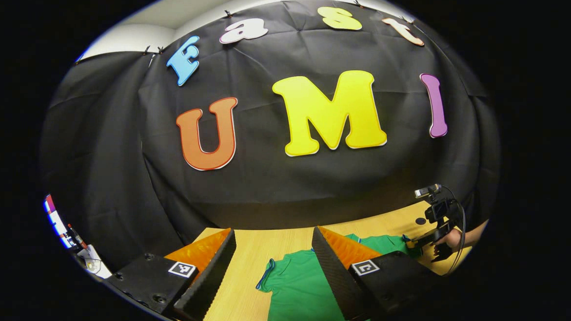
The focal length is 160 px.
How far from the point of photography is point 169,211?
573 mm

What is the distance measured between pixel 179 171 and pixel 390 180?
0.831 metres

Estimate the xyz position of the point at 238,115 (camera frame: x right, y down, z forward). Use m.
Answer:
(-0.155, -0.172, 0.485)

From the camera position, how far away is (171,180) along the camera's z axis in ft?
1.789

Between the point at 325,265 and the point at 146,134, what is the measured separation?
810 mm

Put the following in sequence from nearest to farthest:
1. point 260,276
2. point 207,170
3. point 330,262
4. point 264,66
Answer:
point 330,262 → point 260,276 → point 264,66 → point 207,170

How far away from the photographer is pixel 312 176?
497mm

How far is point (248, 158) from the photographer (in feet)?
1.663

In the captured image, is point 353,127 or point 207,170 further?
point 207,170

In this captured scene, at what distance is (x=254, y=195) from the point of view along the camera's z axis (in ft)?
1.747

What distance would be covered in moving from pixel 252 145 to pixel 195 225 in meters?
0.541

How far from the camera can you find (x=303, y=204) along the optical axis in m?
0.535

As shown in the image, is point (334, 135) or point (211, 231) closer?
point (334, 135)

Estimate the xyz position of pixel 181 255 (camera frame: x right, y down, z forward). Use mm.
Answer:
(-73, 77, 72)

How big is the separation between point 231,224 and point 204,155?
359mm

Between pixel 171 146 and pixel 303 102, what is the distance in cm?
55.2

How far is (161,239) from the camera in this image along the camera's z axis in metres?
0.483

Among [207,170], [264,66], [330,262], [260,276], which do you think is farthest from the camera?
[207,170]

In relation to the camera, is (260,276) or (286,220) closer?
(260,276)

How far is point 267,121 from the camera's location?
0.476 metres

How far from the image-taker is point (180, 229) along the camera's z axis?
60.1 cm

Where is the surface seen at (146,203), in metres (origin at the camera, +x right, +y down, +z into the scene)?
(-0.630, 0.216, 0.469)

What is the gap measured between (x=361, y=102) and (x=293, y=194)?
16.30 inches
